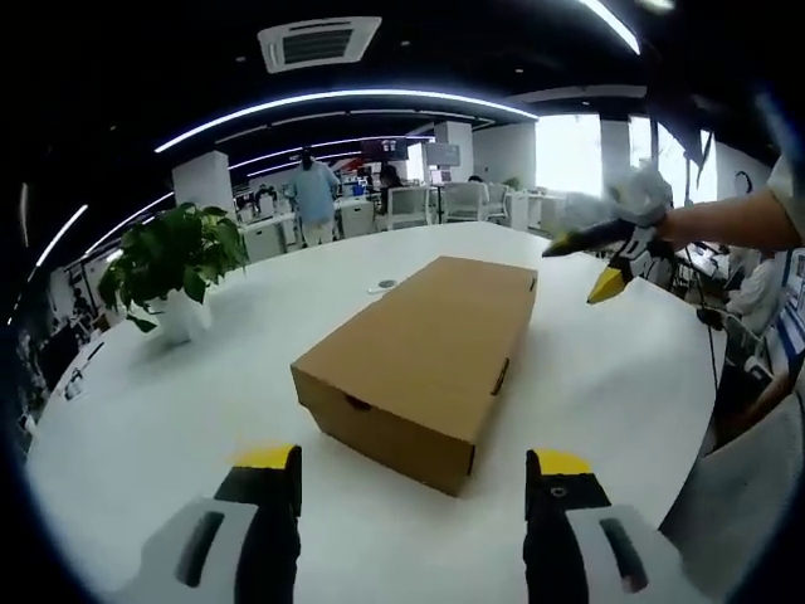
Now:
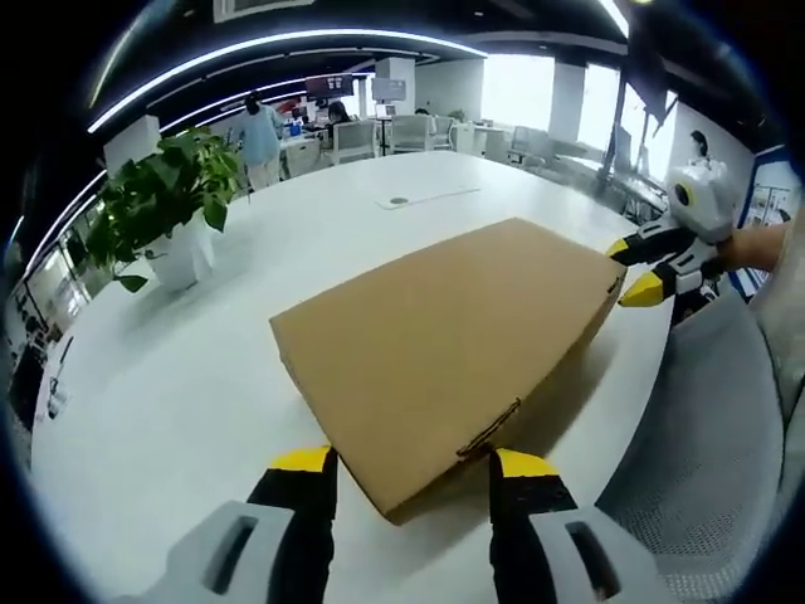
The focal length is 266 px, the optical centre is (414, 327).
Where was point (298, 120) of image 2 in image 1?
[363, 179]
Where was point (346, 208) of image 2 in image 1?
[336, 288]
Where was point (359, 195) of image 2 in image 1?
[357, 274]
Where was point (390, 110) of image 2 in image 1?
[446, 176]
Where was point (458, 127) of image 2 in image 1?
[512, 196]
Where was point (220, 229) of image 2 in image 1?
[201, 302]
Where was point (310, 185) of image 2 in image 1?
[326, 256]
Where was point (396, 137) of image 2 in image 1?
[450, 205]
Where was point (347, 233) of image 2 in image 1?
[317, 319]
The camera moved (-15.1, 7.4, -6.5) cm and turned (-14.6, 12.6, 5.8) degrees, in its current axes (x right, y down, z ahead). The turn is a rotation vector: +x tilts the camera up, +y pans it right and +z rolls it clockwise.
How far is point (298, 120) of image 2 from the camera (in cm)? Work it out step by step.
Match in image 1: (363, 179)
Lens distortion: too large to triangulate
Estimated depth ≈ 401.0 cm
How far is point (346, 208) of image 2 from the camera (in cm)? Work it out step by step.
Match in image 1: (336, 288)
Lens distortion: too large to triangulate
Estimated depth ≈ 54.8 cm
